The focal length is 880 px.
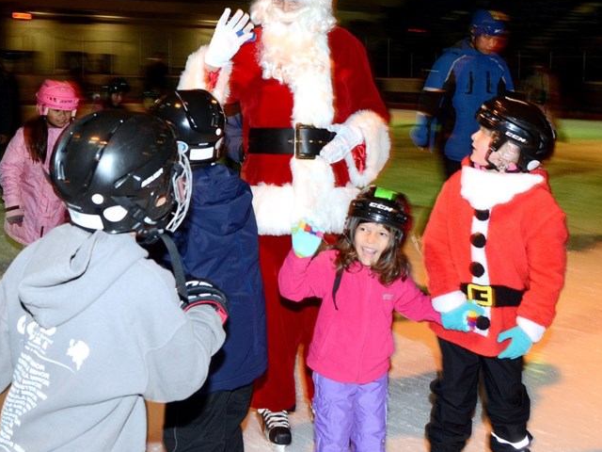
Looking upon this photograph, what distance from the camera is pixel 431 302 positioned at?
9.85 feet

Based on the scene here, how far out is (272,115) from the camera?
11.7ft

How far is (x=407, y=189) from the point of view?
980 cm

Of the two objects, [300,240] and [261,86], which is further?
[261,86]

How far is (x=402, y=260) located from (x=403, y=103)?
2137cm

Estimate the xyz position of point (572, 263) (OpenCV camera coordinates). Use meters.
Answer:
(2.00, 0.27, 6.54)

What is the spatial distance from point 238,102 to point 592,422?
2029 millimetres

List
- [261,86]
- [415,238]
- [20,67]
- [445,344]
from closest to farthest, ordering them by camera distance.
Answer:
[445,344] → [261,86] → [415,238] → [20,67]

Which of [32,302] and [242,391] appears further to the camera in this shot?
[242,391]

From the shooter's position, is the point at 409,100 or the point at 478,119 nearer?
the point at 478,119

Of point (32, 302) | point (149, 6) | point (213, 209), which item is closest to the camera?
point (32, 302)

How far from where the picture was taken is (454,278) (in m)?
2.95

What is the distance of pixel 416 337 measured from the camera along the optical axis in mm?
4891

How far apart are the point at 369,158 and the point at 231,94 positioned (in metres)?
0.63

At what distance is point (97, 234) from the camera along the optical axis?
178cm

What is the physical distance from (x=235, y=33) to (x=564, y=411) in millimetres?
2165

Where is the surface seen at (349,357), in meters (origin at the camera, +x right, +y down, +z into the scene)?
(0.16, 0.43, 2.91)

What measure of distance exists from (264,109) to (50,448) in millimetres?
2061

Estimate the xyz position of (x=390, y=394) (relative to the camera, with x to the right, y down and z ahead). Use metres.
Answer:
(0.42, 0.78, 4.10)

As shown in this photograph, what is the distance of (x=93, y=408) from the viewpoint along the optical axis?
177 centimetres

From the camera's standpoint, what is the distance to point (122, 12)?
26804 mm

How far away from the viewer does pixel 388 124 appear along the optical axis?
3847 millimetres

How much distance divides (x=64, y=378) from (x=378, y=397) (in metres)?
1.45
